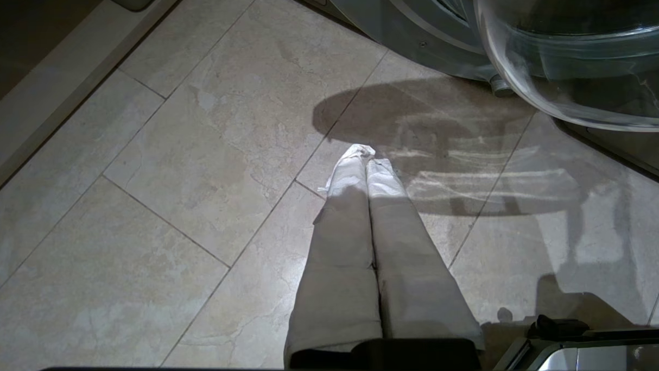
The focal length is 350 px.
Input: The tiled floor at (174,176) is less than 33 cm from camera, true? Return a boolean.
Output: false
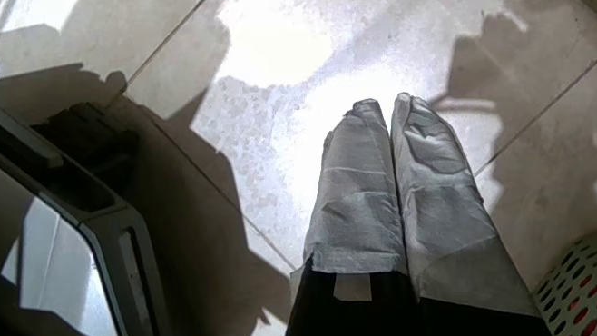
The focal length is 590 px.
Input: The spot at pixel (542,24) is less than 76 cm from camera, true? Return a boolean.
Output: true
